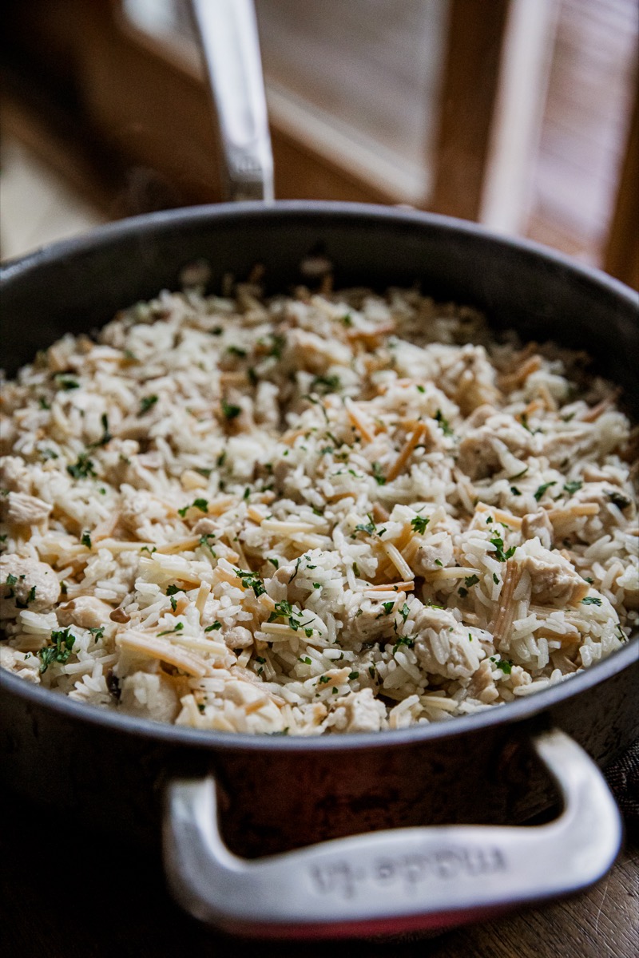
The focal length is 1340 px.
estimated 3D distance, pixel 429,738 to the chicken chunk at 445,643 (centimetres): 5.8
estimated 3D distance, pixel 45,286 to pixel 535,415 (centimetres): 17.6
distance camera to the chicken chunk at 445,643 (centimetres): 35.0
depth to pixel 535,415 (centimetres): 45.7
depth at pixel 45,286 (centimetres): 47.2
